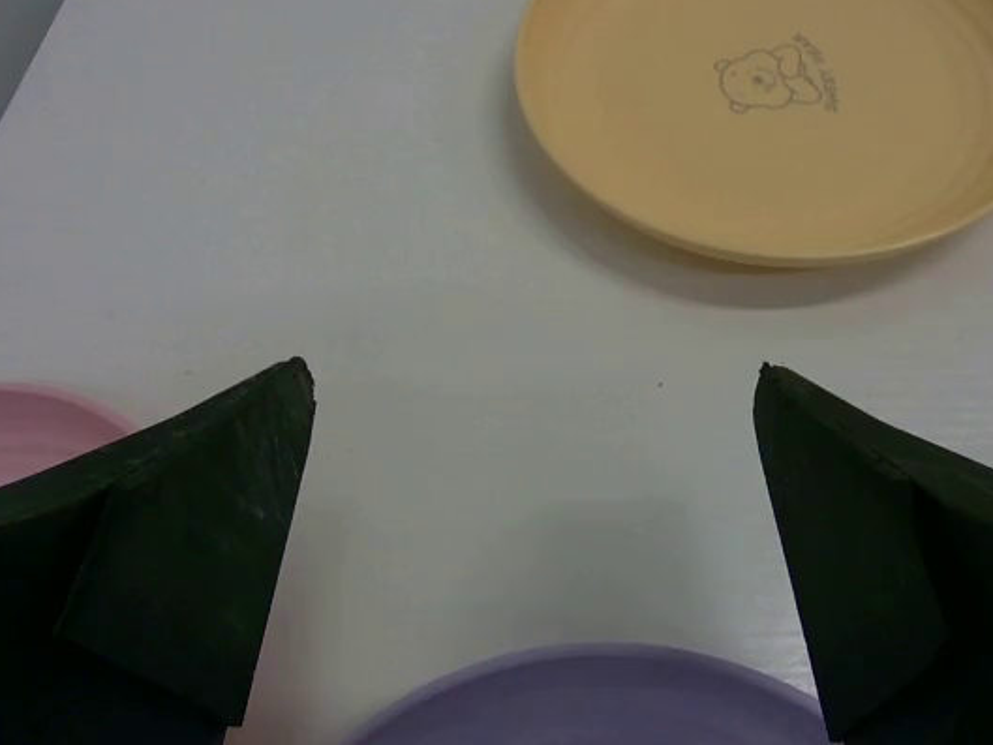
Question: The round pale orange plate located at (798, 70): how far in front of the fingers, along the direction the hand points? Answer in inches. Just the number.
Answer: 6.8

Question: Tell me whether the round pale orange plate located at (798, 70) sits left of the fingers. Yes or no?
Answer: No

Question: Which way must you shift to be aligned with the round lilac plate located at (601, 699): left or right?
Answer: right

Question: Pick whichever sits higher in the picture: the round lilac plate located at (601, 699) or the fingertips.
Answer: The fingertips

